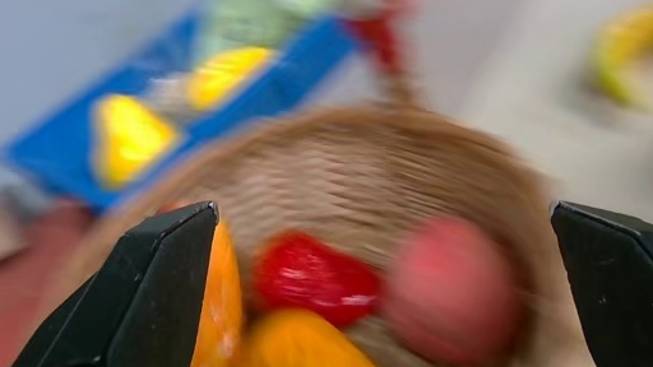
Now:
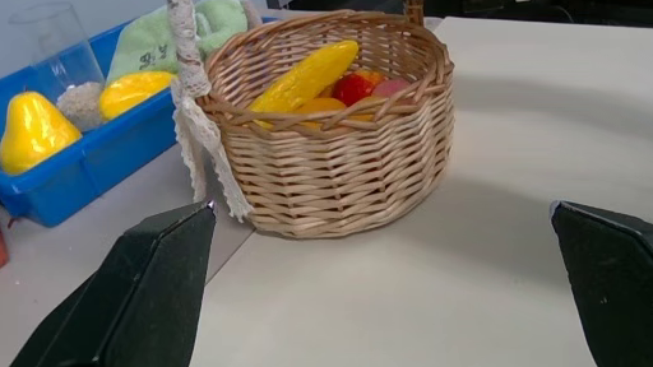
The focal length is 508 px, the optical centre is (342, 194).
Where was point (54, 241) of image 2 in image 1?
hidden
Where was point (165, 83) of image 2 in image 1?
[255, 60]
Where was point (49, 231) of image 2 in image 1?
hidden
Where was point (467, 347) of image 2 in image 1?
out of view
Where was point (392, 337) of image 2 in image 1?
out of view
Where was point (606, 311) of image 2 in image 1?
on the gripper
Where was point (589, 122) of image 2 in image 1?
out of view
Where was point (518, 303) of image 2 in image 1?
out of view
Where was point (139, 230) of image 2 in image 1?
on the gripper
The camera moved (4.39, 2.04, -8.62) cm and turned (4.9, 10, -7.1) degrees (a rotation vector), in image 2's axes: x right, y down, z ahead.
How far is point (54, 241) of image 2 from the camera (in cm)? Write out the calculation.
Same point in image 1: hidden, so can't triangulate
Depth ≈ 42.4 cm
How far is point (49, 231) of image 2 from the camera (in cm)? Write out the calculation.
Same point in image 1: hidden, so can't triangulate
Depth ≈ 43.8 cm
